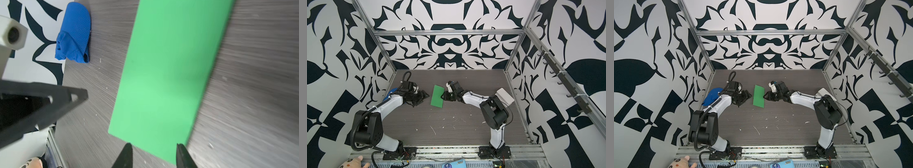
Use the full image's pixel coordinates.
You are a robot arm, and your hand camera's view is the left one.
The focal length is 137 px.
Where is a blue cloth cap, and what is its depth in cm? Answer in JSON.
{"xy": [74, 33], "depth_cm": 35.5}
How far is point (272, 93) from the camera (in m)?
0.119
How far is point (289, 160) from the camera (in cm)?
11.0
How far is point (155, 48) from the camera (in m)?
0.160
